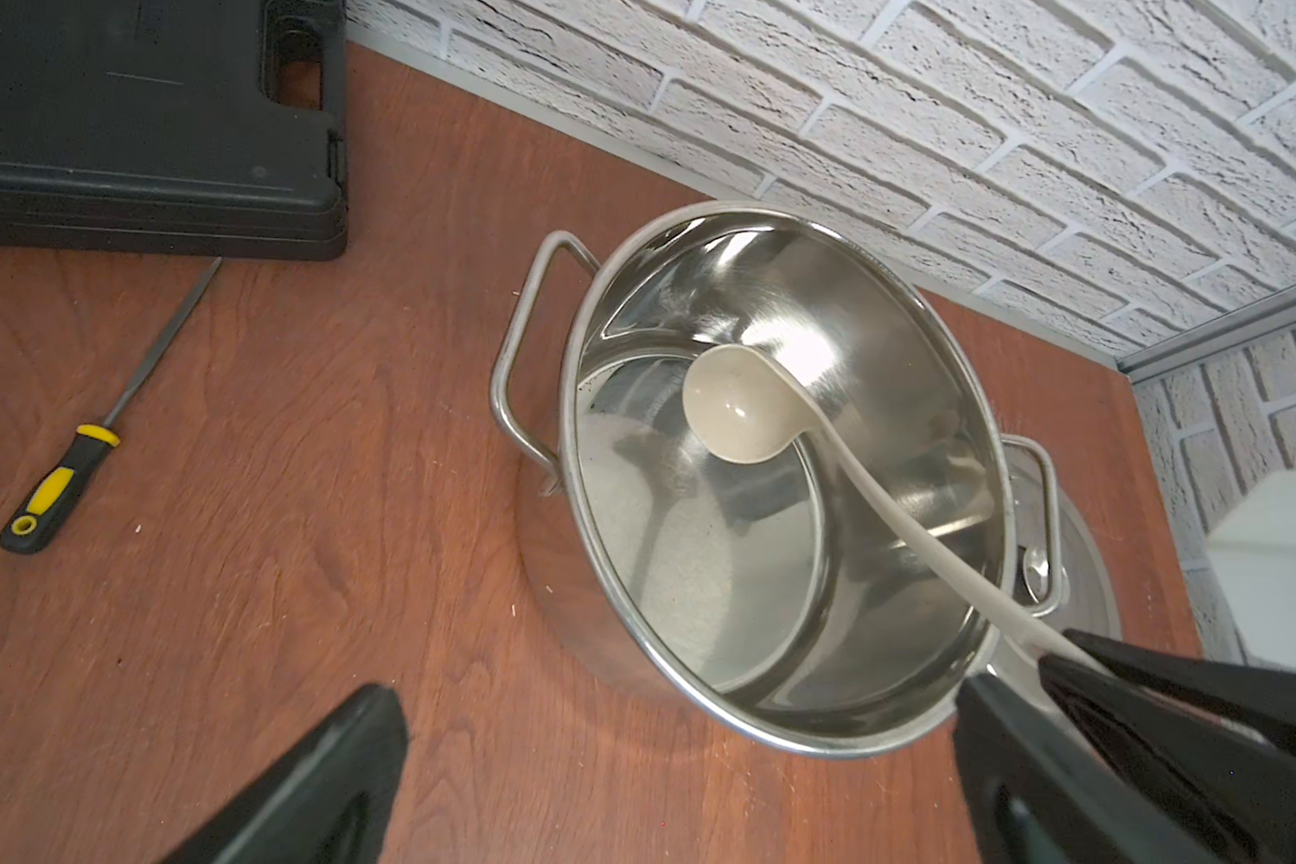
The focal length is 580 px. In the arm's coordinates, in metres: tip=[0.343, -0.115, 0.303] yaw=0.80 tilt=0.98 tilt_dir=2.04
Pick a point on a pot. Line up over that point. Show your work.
Pot: at (727, 584)
Going straight down, the gripper lands at: (464, 666)
Offset right in the picture ≈ 0.170 m
Offset up in the picture ≈ 0.047 m
Picture right, in the arm's axes = (cos(yaw), sin(yaw)) = (cos(0.80), sin(0.80)) = (0.697, 0.717)
Picture up, in the arm's axes = (-sin(yaw), cos(yaw)) = (-0.717, 0.697)
Move = offset right × picture right + offset up × picture up = 0.170 × (0.697, 0.717) + 0.047 × (-0.717, 0.697) = (0.085, 0.155) m
Target = tip + move = (0.343, -0.115) + (0.085, 0.155) = (0.428, 0.040) m
Length of the move = √(0.085² + 0.155²) = 0.177 m
Lined up already (within 0.02 m)? 0.177 ≥ 0.02, so no
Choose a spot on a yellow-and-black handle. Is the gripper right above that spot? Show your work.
Yellow-and-black handle: at (41, 515)
Going straight down, the gripper lands at: (464, 666)
Offset right in the picture ≈ -0.205 m
Offset up in the picture ≈ 0.065 m
Picture right, in the arm's axes = (cos(yaw), sin(yaw)) = (cos(0.80), sin(0.80)) = (0.697, 0.717)
Picture up, in the arm's axes = (-sin(yaw), cos(yaw)) = (-0.717, 0.697)
Move = offset right × picture right + offset up × picture up = -0.205 × (0.697, 0.717) + 0.065 × (-0.717, 0.697) = (-0.189, -0.102) m
Target = tip + move = (0.343, -0.115) + (-0.189, -0.102) = (0.154, -0.217) m
Length of the move = √((-0.189)² + (-0.102)²) = 0.215 m
Lined up (within 0.02 m)? 0.215 ≥ 0.02, so no
